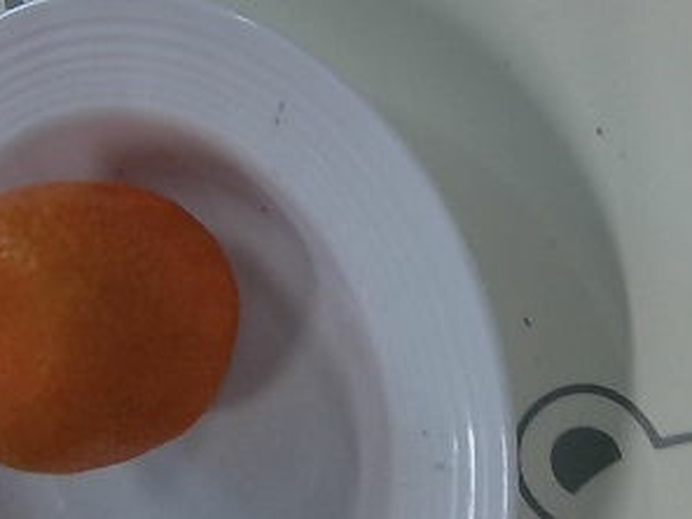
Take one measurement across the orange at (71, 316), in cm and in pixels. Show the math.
Real size ≈ 6.8 cm
Edges: (71, 183), (71, 471)
Size in the image = 471 - 183 = 288 px
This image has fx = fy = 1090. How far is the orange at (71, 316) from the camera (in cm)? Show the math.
Depth = focal length · real size / size in the image = 1090 · 6.8 / 288 = 25.7 cm
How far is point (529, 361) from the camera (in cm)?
25.6
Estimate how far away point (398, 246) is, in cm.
23.7
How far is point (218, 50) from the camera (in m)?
0.255
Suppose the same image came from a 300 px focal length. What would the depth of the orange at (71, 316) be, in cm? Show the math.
Depth = focal length · real size / size in the image = 300 · 6.8 / 288 = 7.1 cm
